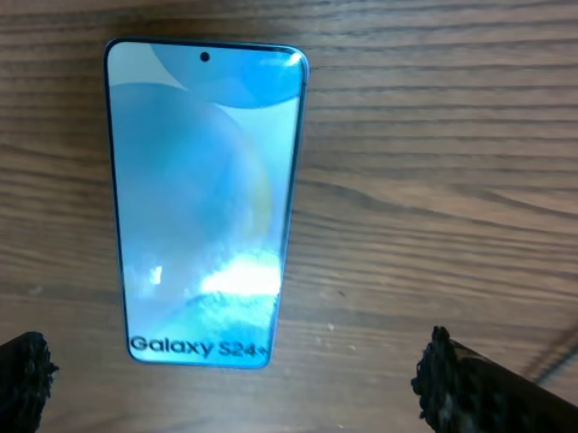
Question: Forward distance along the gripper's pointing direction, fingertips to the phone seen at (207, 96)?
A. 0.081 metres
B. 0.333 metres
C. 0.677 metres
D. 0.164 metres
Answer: A.

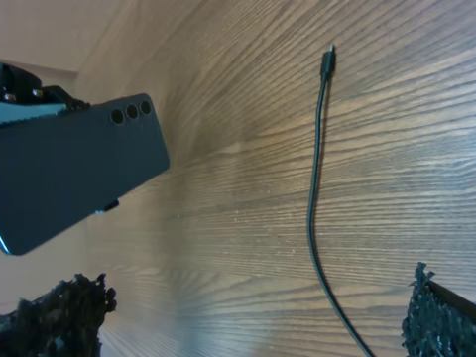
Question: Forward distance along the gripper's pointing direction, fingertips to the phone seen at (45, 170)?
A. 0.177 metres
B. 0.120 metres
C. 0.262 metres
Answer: B.

